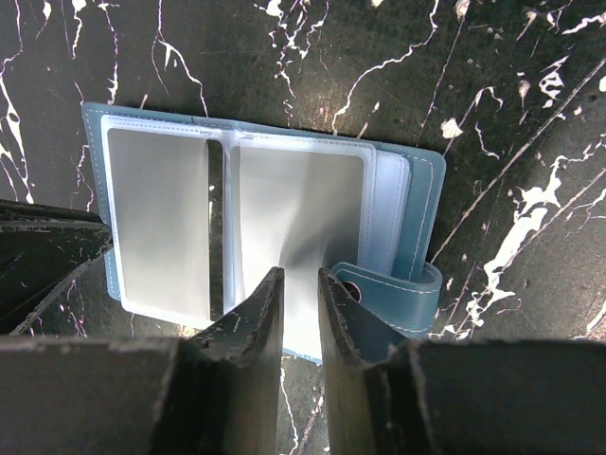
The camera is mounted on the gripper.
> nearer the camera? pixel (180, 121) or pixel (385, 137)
Pixel (385, 137)
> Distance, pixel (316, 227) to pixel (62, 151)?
15.0 cm
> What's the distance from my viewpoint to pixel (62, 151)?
19.7 cm
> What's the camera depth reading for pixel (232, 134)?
14.5 cm
